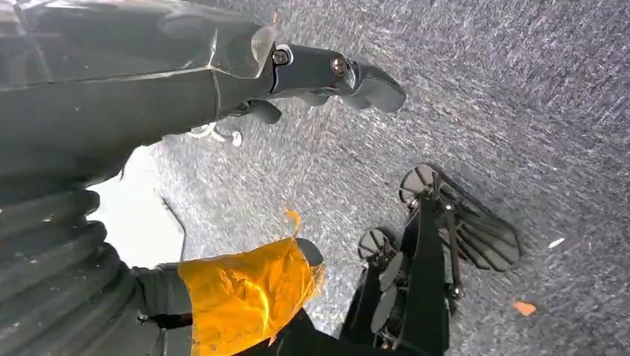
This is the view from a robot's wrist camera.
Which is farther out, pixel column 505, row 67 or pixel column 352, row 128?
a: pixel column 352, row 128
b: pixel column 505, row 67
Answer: a
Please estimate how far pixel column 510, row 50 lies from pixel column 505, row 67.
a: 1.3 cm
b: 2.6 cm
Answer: b
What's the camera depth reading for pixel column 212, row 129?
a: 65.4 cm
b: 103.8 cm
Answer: b
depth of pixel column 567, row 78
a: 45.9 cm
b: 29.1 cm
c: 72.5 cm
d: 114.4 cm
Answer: a
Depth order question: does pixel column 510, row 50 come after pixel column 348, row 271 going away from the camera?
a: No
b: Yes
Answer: a
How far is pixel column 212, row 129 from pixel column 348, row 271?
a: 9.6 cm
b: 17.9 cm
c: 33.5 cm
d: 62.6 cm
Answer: d
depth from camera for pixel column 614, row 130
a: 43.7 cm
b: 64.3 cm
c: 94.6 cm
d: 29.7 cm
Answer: a
